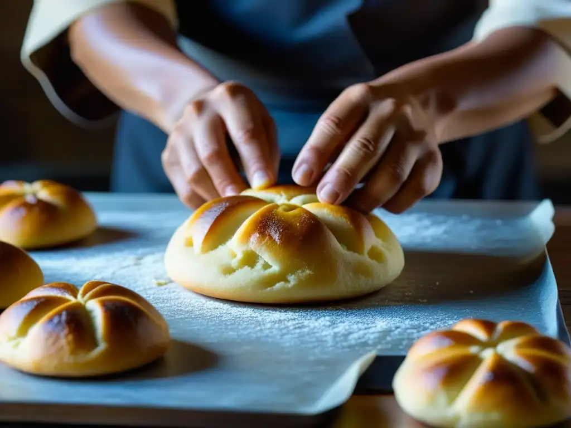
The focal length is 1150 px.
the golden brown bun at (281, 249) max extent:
16 cm
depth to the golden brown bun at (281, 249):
79 cm
